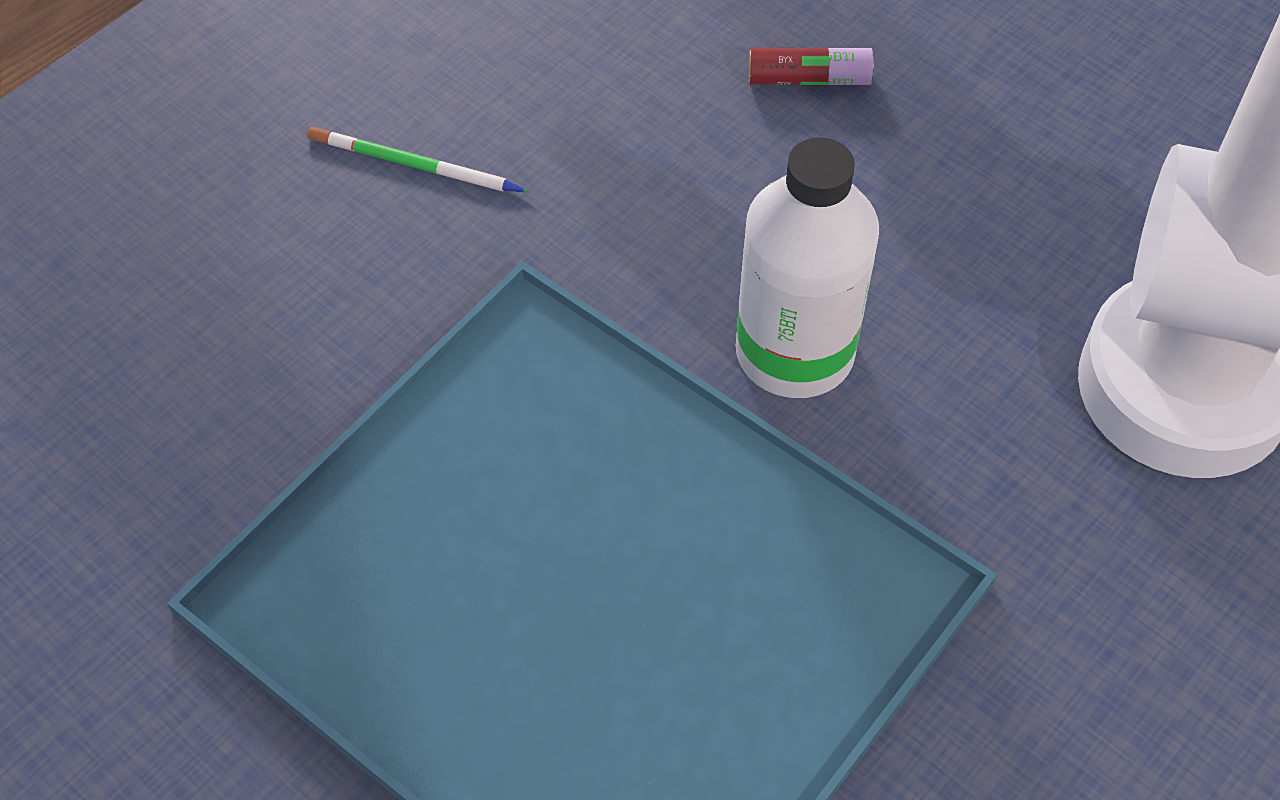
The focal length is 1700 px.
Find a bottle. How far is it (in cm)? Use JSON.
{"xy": [806, 273], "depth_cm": 78.7}
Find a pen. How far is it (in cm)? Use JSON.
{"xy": [413, 160], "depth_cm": 95.0}
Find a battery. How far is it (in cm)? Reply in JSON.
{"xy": [811, 66], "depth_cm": 97.2}
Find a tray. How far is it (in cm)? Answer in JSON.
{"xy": [581, 580], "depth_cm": 81.6}
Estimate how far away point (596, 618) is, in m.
0.806
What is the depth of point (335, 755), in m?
0.773
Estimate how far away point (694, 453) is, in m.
0.854
